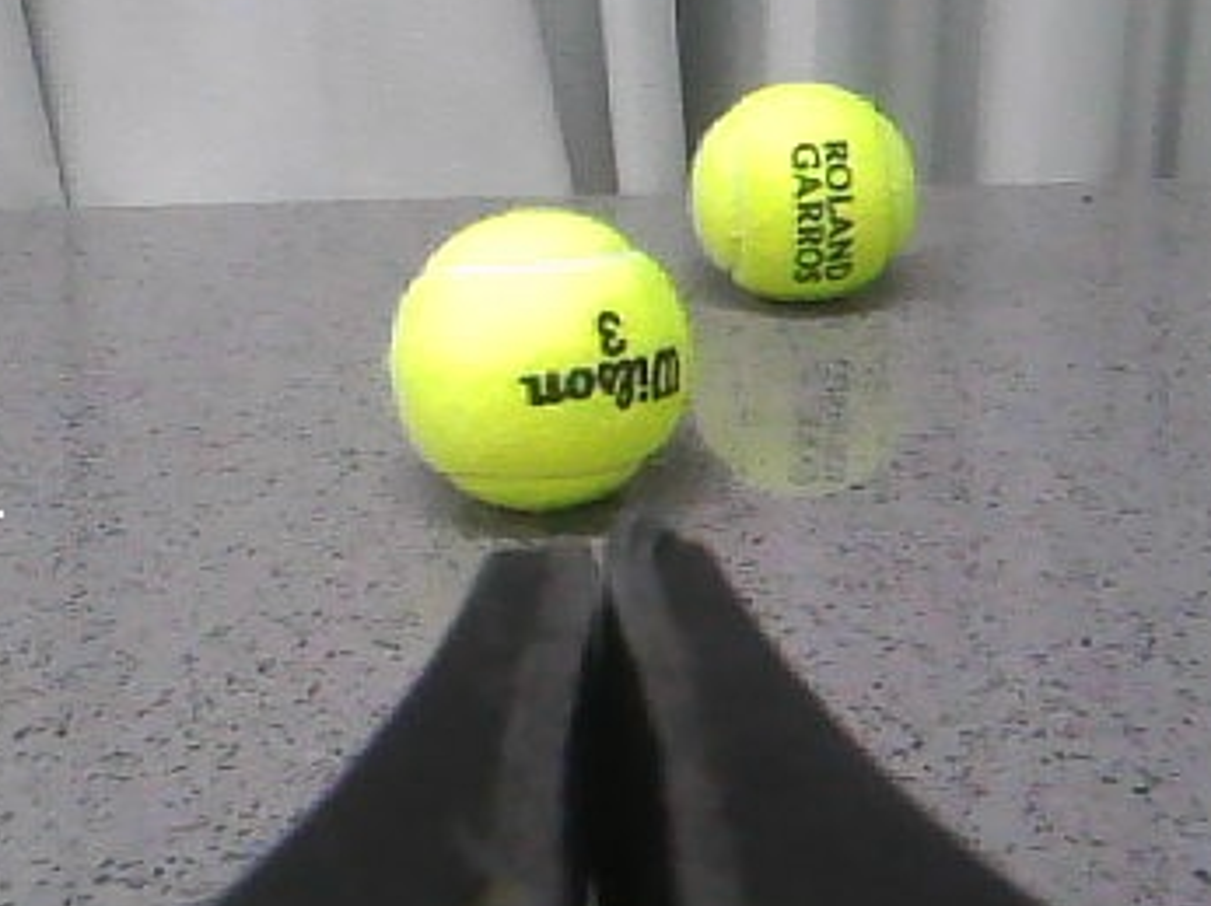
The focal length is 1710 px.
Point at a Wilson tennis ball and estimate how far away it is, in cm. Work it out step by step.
Pixel: (540, 337)
Edge pixels: (390, 360), (691, 360)
Size in pixels = 691 - 390 = 301 px
Physical size ≈ 6.7 cm
Depth = focal length × physical size / size in pixels = 1710 × 6.7 / 301 = 38.1 cm
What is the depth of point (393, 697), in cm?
31.9
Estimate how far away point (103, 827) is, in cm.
28.7
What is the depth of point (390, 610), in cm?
35.4
